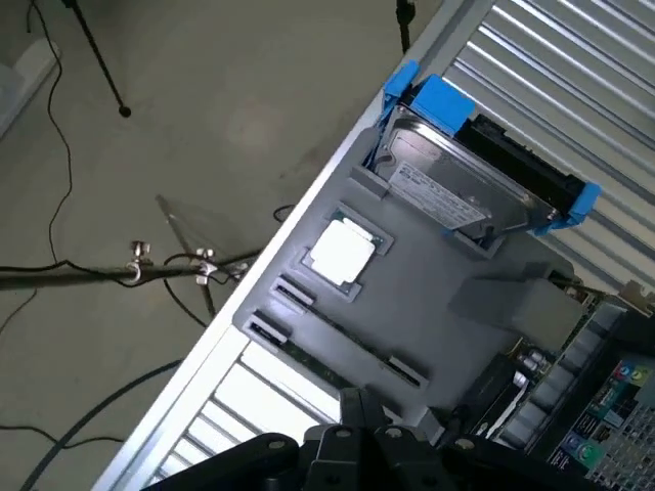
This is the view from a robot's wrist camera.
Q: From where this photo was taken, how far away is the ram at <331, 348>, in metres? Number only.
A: 0.336
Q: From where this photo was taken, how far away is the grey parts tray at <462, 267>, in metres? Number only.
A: 0.337
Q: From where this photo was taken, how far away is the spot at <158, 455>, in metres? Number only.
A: 0.342
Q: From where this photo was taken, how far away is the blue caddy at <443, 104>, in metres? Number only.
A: 0.189
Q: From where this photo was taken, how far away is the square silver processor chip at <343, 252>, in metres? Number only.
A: 0.326
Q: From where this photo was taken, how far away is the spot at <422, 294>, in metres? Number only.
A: 0.336
